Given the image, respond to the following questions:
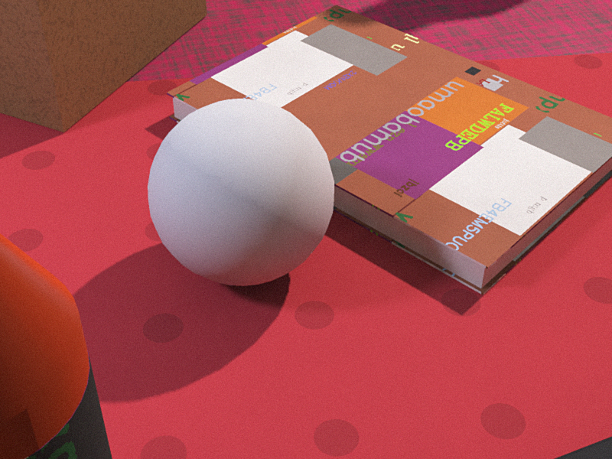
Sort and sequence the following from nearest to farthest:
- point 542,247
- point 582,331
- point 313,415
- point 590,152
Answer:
point 313,415 → point 582,331 → point 542,247 → point 590,152

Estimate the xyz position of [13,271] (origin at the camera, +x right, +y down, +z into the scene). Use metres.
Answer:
(-0.058, 0.008, 0.180)

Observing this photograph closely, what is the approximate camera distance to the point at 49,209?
1.223ft

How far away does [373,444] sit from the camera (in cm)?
28.4

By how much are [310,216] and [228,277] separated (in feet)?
0.117

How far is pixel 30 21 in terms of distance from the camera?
1.250 ft

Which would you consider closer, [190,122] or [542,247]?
[190,122]

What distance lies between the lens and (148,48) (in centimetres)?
45.8

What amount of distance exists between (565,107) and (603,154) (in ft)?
0.120

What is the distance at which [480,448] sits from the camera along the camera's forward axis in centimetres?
28.3

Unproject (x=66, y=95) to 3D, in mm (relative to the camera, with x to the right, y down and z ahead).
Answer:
(-107, -60, 408)

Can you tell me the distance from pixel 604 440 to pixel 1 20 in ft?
0.956

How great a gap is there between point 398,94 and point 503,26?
11.4cm

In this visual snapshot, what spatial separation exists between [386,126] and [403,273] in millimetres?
79

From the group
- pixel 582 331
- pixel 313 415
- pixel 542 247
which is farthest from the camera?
pixel 542 247

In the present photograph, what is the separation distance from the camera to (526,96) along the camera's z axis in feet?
1.357

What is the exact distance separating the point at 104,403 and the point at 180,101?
162 millimetres

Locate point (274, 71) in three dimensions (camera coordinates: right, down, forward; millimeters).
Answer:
(-15, -75, 430)

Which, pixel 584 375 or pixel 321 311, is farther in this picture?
pixel 321 311

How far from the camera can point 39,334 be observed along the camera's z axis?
0.181m

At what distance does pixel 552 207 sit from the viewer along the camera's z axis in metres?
0.352

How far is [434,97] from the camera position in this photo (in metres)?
0.412

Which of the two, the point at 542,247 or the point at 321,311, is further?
the point at 542,247
